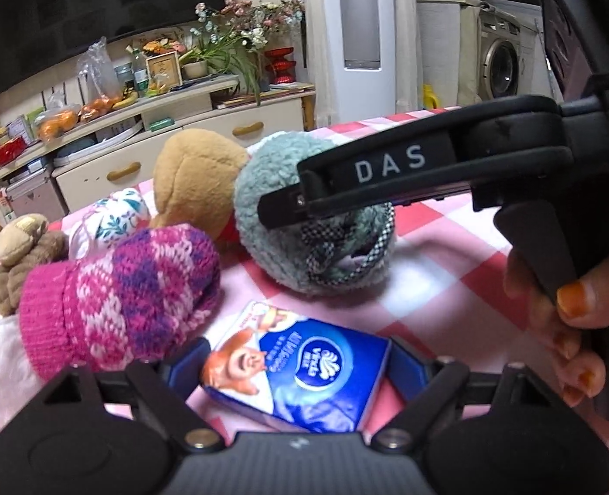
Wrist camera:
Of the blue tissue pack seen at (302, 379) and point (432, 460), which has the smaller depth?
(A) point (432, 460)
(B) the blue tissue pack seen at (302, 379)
A
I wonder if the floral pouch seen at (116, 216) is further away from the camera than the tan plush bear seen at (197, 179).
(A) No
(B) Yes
B
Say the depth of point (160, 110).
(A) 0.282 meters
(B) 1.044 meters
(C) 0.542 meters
B
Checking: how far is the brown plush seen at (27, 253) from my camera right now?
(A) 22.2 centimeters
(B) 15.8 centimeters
B
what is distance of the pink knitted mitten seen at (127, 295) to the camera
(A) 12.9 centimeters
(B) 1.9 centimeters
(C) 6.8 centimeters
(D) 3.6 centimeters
A
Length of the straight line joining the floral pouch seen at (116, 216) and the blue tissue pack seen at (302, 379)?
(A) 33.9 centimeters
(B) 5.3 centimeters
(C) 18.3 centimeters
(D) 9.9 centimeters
C
